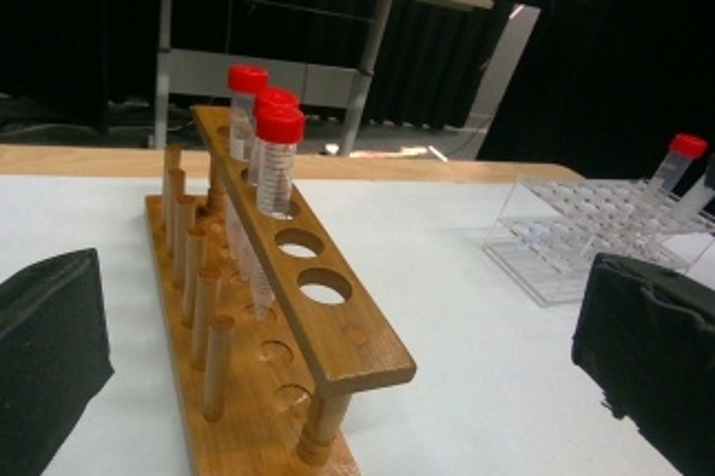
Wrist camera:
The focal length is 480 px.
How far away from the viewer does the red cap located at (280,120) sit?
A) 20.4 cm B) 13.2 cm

A

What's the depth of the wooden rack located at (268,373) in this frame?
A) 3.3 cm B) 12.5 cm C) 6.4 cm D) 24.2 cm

D

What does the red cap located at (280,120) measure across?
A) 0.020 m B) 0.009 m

A

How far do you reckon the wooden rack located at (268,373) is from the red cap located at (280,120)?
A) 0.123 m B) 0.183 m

A

